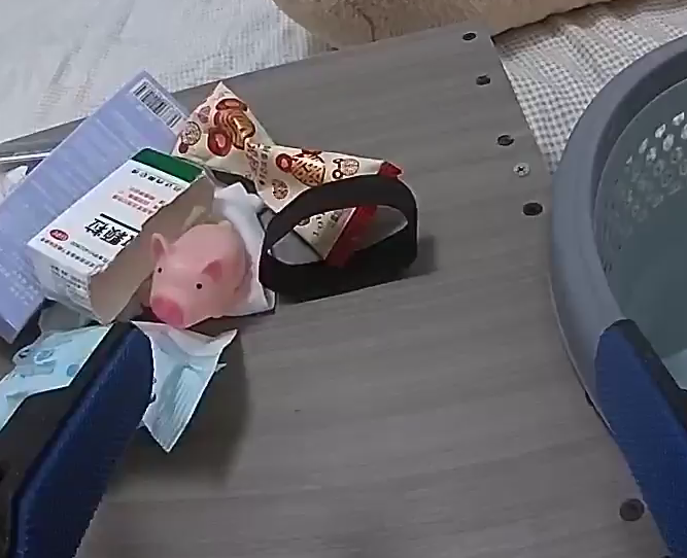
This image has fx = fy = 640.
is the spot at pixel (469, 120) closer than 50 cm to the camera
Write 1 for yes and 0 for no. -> 1
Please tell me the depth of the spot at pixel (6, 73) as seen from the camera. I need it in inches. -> 28.3 in
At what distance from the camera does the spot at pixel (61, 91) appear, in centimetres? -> 64.1 cm
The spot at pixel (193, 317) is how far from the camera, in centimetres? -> 23.9 cm
